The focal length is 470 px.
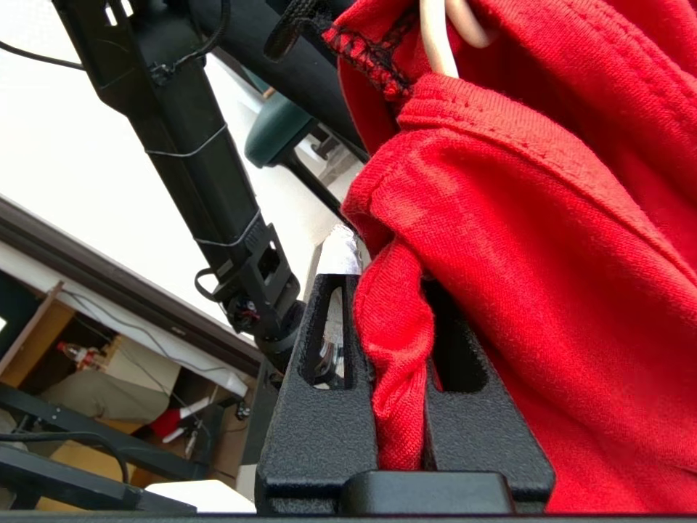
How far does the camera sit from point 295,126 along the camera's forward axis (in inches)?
44.31

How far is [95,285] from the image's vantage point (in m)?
1.339

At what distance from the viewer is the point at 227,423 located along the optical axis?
5.640 ft

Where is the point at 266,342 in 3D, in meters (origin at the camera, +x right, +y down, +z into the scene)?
(-0.103, 0.102, 0.583)

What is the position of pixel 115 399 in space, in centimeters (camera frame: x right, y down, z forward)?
(-85.7, 50.6, 167.9)

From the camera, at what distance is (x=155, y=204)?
1444 millimetres

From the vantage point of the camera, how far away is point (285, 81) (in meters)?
0.540

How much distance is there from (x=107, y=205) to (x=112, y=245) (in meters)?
0.123

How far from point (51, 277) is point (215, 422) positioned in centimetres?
76.9

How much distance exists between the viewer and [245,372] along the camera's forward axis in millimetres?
1624

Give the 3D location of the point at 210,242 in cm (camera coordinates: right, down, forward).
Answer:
(-13.6, -1.9, 45.3)

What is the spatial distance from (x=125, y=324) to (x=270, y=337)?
1088 millimetres

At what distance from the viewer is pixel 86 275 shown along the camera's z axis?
131.2 cm

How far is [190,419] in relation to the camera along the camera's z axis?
1810 millimetres

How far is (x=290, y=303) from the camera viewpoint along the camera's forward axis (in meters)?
0.558
